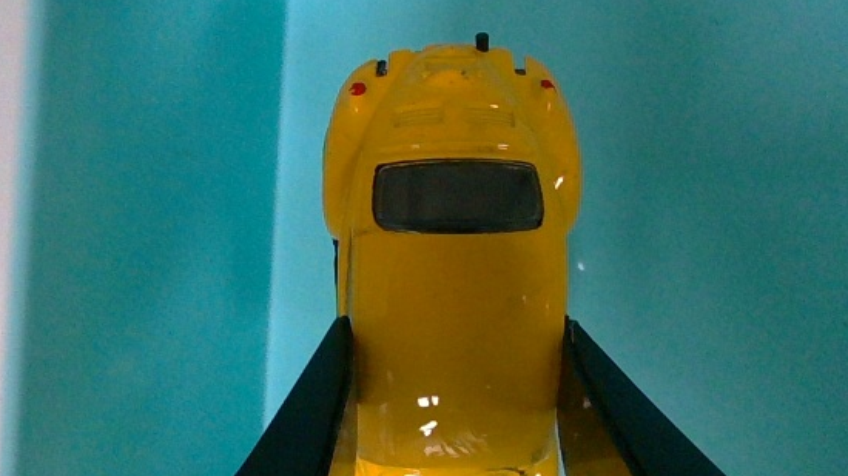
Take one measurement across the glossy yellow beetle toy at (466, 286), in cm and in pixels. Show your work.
True size ≈ 3.6 cm
Edges: (336, 286), (566, 286)
Apparent size = 566 − 336 = 230 px
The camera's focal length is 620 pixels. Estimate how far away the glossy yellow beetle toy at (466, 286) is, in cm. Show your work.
Depth = focal length × true size / apparent size = 620 × 3.6 / 230 = 9.7 cm
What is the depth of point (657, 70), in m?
0.19
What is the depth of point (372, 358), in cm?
9.3
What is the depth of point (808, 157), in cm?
17.5
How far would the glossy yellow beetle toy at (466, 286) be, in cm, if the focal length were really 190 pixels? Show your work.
Depth = focal length × true size / apparent size = 190 × 3.6 / 230 = 3.0 cm
